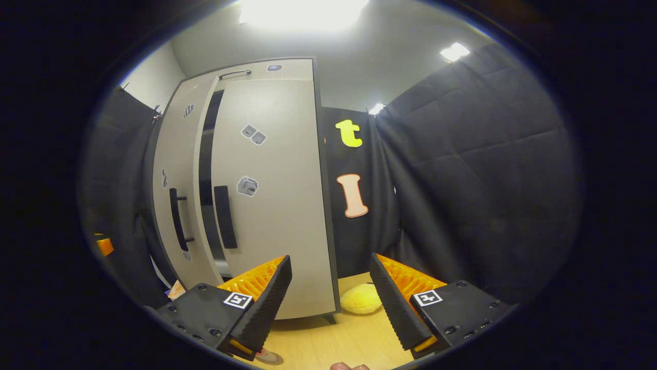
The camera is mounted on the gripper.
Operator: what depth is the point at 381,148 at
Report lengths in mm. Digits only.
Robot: 1212
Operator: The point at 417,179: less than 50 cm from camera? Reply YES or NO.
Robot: NO
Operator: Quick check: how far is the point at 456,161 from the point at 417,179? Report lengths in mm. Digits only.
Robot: 323
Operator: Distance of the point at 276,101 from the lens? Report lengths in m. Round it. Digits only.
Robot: 0.32
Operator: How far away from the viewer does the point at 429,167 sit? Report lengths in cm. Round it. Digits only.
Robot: 81
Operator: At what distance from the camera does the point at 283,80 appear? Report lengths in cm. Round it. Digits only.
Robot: 33
